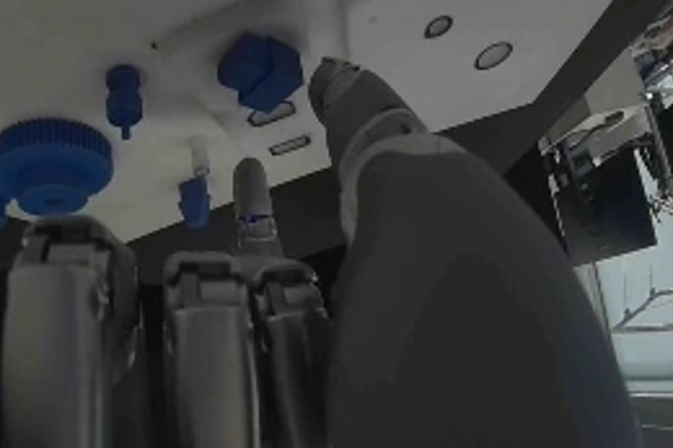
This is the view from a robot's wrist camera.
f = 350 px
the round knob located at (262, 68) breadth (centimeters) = 2.7
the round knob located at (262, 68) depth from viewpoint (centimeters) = 11.7
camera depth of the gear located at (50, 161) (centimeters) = 11.9
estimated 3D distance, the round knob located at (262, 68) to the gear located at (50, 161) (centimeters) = 10.2
